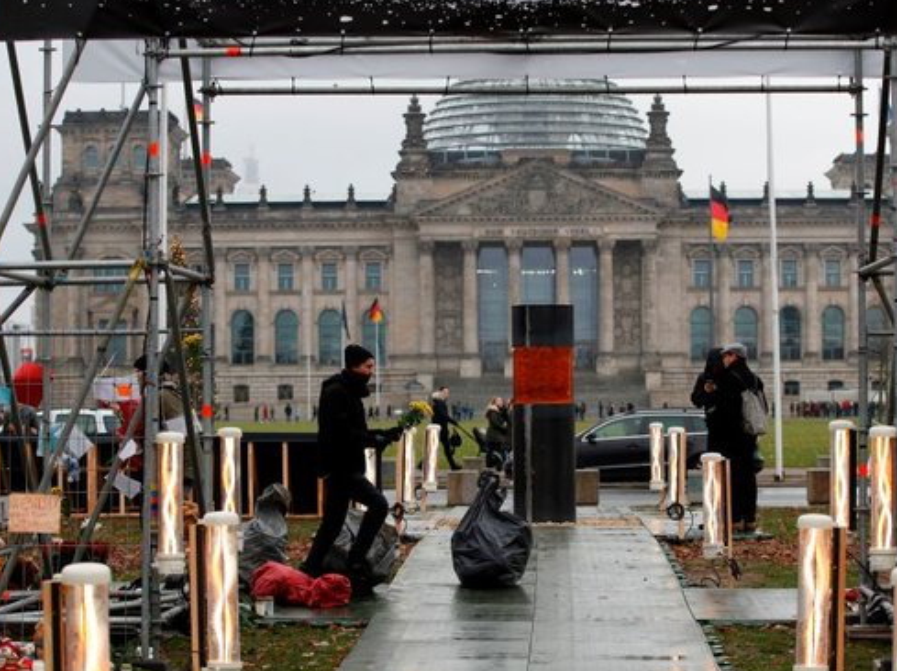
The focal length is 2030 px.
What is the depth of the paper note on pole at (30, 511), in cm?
1272.7
